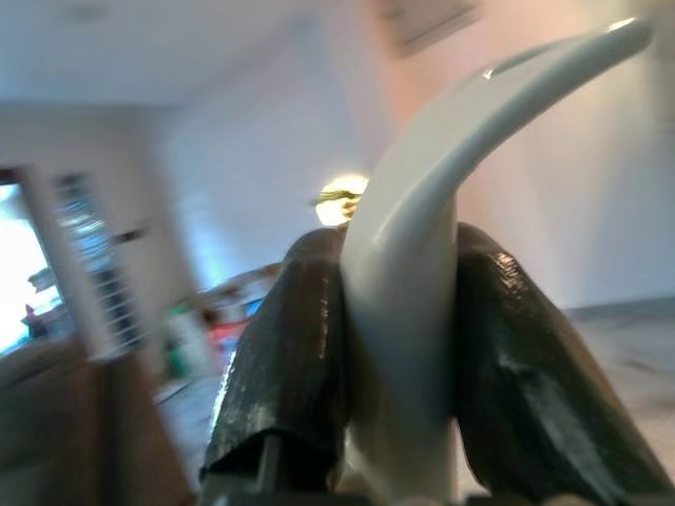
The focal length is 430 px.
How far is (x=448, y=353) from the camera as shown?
0.224 feet

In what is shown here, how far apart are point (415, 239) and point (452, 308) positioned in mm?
14

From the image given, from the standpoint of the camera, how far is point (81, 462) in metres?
0.842

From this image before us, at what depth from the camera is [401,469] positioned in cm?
7.7

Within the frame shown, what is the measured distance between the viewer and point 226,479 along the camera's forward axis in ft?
0.275

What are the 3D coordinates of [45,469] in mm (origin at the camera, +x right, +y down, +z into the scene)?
(-557, 426, 817)

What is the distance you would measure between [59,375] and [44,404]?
2.18 inches

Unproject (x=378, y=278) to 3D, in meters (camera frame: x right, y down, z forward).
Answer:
(0.006, 0.005, 0.063)

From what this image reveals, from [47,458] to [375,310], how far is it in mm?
1023

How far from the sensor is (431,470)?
7.6 centimetres

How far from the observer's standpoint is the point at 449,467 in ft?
0.255

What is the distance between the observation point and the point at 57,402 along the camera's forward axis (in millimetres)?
840

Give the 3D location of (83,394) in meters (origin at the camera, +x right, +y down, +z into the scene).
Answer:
(-0.518, 0.302, 0.871)

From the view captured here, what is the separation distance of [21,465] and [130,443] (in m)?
0.188

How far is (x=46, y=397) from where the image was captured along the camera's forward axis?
2.740 feet

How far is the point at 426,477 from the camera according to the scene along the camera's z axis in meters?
0.077
